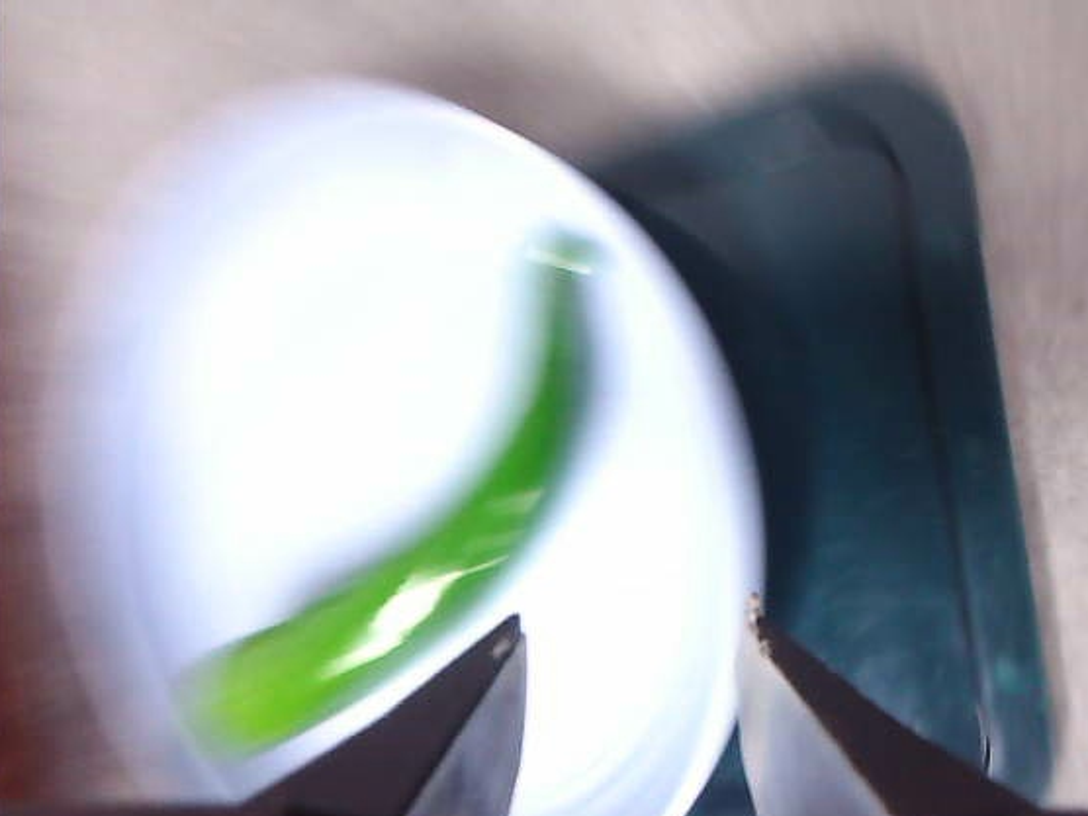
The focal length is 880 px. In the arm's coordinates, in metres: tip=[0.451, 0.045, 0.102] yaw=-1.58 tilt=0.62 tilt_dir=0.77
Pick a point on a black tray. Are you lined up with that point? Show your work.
Black tray: pixel (811, 216)
Where the gripper would land if it went straight down: (796, 621)
Gap right in the image ≈ 0.007 m
Gap up in the image ≈ 0.085 m
Image right, in the arm's axes = (cos(yaw), sin(yaw)) = (cos(-1.58), sin(-1.58)) = (-0.009, -1.000)
Image up, in the arm's axes = (-sin(yaw), cos(yaw)) = (1.000, -0.009)
Move = gap right * image right + gap up * image up = 0.007 * (-0.009, -1.000) + 0.085 * (1.000, -0.009) = (0.085, -0.008) m
Target = tip + move = (0.451, 0.045) + (0.085, -0.008) = (0.536, 0.037) m
Distance to move = sqrt(0.085^2 + (-0.008)^2) = 0.085 m
Lined up (within 0.02 m)? 0.085 >= 0.02, so no
